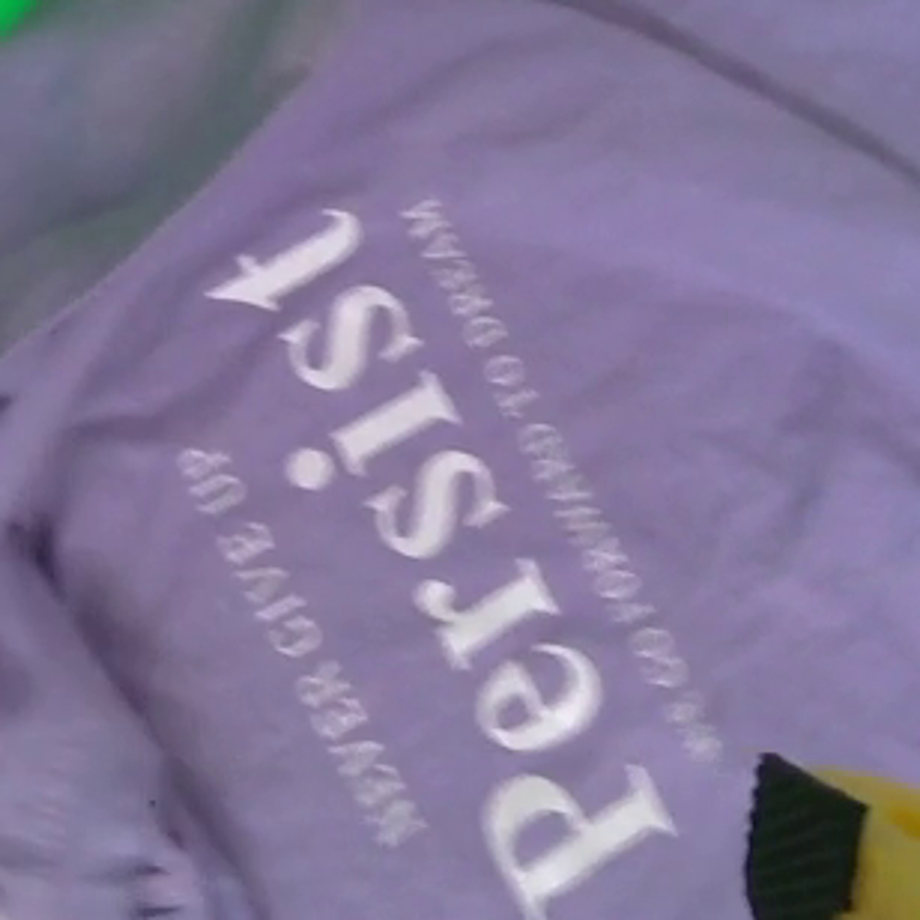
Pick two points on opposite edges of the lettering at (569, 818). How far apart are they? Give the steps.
True size ≈ 3.0 cm
Endpoints: (540, 777), (602, 865)
Apparent size = √((602 − 540)² + (865 − 777)²) = 108 px
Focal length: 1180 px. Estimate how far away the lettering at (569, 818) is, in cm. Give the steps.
Distance from the camera = focal length × true size ÷ apparent size = 1180 × 3.0 ÷ 108 = 32.8 cm
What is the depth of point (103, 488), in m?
0.295
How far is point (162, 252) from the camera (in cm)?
30.3
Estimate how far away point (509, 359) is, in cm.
32.1
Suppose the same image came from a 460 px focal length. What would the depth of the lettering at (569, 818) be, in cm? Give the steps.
Distance from the camera = focal length × true size ÷ apparent size = 460 × 3.0 ÷ 108 = 12.8 cm
